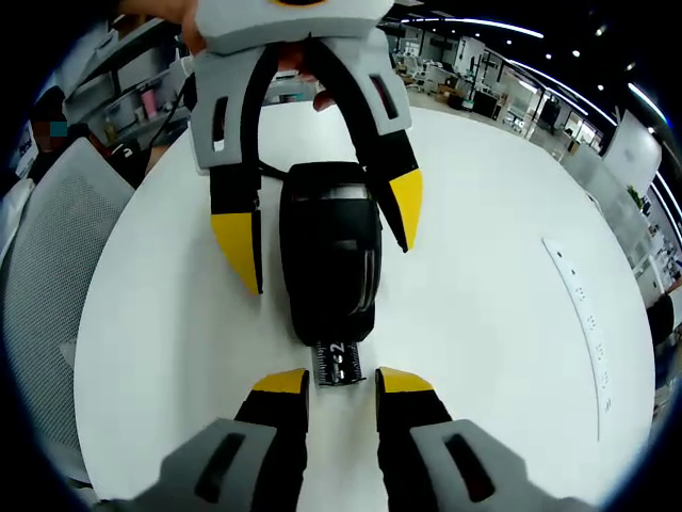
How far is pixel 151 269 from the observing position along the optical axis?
0.155 metres

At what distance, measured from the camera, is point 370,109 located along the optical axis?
0.085 m

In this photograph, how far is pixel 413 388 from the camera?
8.3 cm

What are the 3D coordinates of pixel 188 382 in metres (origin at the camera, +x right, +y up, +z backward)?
(-0.107, -0.081, -0.110)

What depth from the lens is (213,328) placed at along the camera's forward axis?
0.135 m

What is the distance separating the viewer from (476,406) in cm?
11.3

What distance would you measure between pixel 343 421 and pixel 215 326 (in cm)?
10.6

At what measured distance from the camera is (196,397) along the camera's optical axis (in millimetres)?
105

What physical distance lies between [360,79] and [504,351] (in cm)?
20.3

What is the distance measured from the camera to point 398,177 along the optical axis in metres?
0.106

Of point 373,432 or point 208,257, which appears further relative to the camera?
point 208,257

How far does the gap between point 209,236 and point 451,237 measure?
227 millimetres

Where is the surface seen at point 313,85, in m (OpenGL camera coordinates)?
(-0.129, 0.735, -0.717)

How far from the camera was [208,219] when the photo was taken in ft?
0.631

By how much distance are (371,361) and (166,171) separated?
383 millimetres

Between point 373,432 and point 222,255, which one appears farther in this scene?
point 222,255

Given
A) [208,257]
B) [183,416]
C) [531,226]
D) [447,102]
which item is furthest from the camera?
[447,102]

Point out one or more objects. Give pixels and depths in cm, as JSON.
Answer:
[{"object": "barely drawn blade", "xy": [339, 364], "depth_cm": 11.8}, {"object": "tape measure", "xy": [331, 245], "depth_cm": 8.9}]
